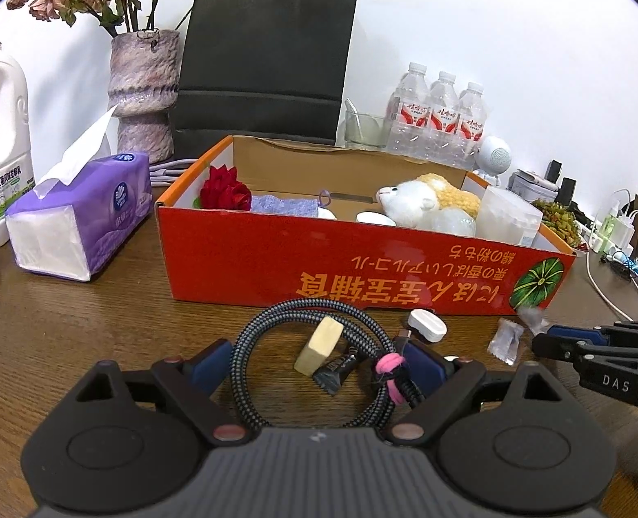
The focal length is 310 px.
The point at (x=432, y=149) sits 0.523 metres from the camera.
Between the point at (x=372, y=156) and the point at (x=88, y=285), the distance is 0.344 metres.
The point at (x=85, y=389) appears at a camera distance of 0.065 metres.
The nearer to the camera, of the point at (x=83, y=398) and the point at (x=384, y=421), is the point at (x=83, y=398).
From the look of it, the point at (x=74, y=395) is 0.061 metres from the camera.
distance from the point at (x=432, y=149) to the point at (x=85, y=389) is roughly 0.593 metres
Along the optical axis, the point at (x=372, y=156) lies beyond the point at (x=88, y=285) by 0.183 metres.
